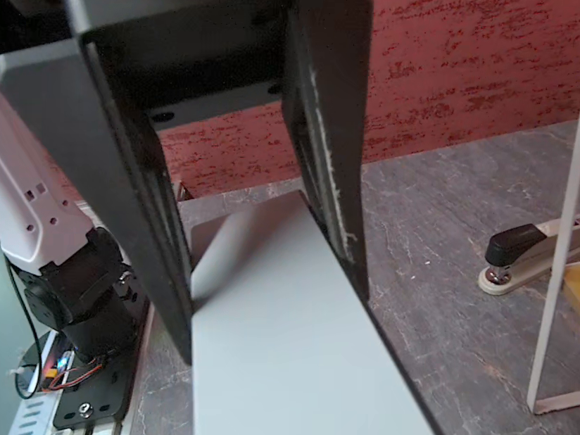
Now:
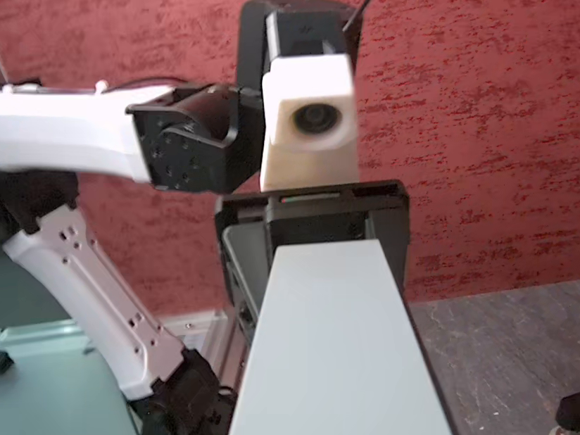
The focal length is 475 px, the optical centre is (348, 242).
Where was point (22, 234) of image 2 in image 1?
moved
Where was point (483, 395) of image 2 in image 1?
[415, 247]
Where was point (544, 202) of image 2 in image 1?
[476, 50]
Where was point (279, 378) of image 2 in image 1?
moved
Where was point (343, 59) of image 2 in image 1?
out of view
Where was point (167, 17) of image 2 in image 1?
out of view
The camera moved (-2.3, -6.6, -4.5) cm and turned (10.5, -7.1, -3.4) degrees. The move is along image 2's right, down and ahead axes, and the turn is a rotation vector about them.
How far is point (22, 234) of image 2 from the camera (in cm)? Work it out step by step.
In image 1: it moved, so can't triangulate
Depth by eye ≈ 43.2 cm
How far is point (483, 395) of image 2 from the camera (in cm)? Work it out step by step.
In image 1: (415, 247)
Lens distortion: small, but non-square pixels can throw off triangulation
Depth by eye ≈ 62.5 cm
